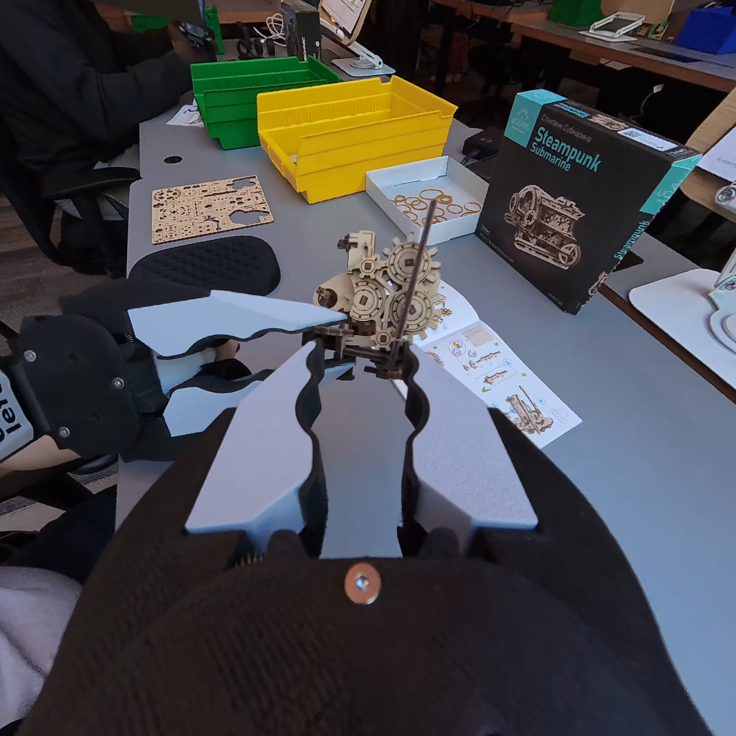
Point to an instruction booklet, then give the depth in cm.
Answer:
(498, 378), 33.1 cm

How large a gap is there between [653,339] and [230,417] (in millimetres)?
470

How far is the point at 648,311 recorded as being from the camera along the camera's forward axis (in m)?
0.39

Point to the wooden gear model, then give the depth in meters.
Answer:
[382,303], 0.145 meters

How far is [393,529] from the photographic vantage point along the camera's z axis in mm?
249

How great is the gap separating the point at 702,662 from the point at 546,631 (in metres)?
0.30

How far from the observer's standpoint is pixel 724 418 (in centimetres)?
30.8

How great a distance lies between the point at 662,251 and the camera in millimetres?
465

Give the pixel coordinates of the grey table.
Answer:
(597, 498)

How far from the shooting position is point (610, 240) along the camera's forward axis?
1.021 feet

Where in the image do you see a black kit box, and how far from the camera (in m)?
(577, 191), 0.322 m

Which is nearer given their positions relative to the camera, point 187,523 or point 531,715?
point 531,715

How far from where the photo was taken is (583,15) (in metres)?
1.55

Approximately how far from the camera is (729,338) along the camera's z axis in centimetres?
35.7

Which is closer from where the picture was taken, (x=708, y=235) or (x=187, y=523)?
(x=187, y=523)

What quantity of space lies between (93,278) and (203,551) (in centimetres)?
195.2

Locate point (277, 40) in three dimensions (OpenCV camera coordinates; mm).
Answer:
(-359, -1297, 1224)

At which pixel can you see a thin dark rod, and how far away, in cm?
(416, 271), 13.6 cm

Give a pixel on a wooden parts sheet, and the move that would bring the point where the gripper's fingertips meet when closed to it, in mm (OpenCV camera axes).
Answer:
(207, 207), offset (-268, -257, 365)

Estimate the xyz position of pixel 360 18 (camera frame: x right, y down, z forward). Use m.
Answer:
(-0.022, -0.986, 0.872)

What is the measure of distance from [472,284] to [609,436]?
0.23m

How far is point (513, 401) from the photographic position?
0.32 meters

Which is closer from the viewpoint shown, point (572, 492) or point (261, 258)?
point (572, 492)
